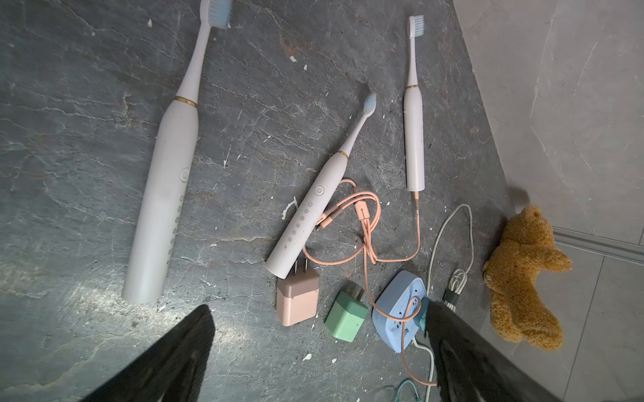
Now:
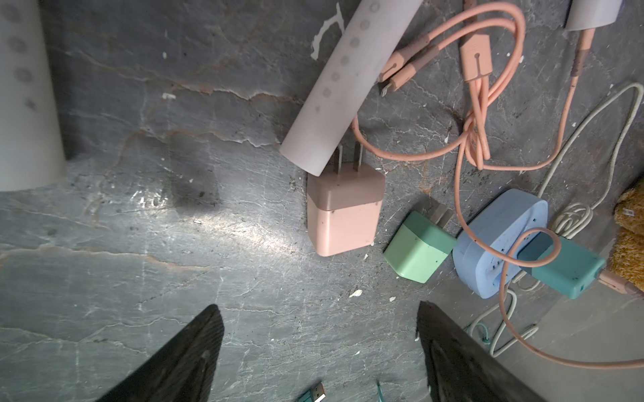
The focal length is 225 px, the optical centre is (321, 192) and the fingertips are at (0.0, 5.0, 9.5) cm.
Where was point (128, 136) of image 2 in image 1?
[190, 266]
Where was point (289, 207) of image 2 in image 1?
[265, 296]
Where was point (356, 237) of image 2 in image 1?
[305, 312]
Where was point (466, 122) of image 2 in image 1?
[364, 238]
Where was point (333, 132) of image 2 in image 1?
[292, 256]
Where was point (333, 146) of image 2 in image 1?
[292, 262]
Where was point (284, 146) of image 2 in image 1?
[266, 263]
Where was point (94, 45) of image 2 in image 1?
[187, 229]
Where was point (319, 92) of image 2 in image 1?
[286, 239]
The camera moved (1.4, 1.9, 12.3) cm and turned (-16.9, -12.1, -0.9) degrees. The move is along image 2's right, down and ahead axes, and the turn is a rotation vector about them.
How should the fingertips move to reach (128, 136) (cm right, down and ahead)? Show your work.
Same point in image 1: (190, 266)
Lens distortion: small
Corrected for the turn = (190, 266) rotated by (16.9, 12.1, 0.9) degrees = (251, 192)
Parallax in x = 251 - 128 = 123 px
Pixels from centre = 251 - 321 = -70 px
Depth = (focal length * move right - pixels from centre * move ahead) / parallax = (225 * 1.4 - (-70) * 12.3) / 123 = (315 - (-861)) / 123 = 1176 / 123 = 9.6 cm
Right of the camera: about -8.2 cm
Down from the camera: about -2.2 cm
Offset = (right, down, depth) - fingertips = (-8.2, -2.2, 9.6) - (0.0, 5.0, 9.5) = (-8.2, -7.2, 0.1) cm
If I closed now, would that point be between the fingertips? no
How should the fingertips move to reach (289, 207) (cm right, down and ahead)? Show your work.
Same point in image 1: (265, 296)
Lens distortion: small
Corrected for the turn = (265, 296) rotated by (16.9, 12.1, 0.9) degrees = (316, 221)
Parallax in x = 316 - 289 = 27 px
Pixels from centre = 316 - 321 = -5 px
Depth = (focal length * move right - pixels from centre * move ahead) / parallax = (225 * 1.4 - (-5) * 12.3) / 27 = (315 - (-61.5)) / 27 = 376.5 / 27 = 13.9 cm
Right of the camera = (x - centre x) * depth / focal length = (289 - 321) * 13.9 / 225 = -2.0 cm
Down from the camera = (y - centre y) * depth / focal length = (207 - 192) * 13.9 / 225 = 0.9 cm
Offset = (right, down, depth) - fingertips = (-2.0, 0.9, 13.9) - (0.0, 5.0, 9.5) = (-2.0, -4.1, 4.4) cm
If I closed now, would that point be between the fingertips? no
